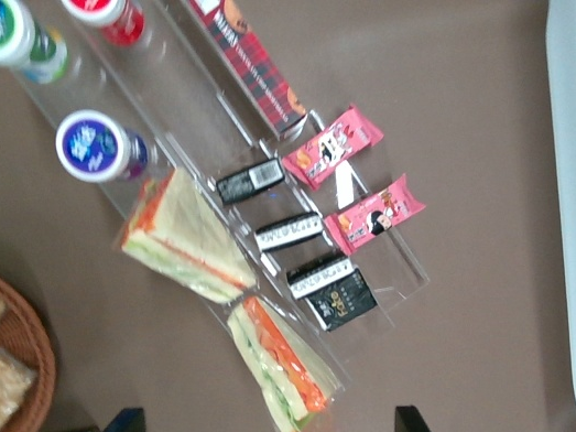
1. To tow the sandwich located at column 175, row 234 further from the centre of the photo, which side of it should the rope be tied to, left or right?
A. right
B. left
B
2. If a point cloud filter discards everything beyond a cutoff distance, which of the sandwich or the pink snack pack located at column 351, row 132 could survive while the other is cut?
A. the pink snack pack
B. the sandwich
B
3. Which side of the sandwich is its near side to the gripper, right or left, as the camera sees it?
A. left
B. right
B
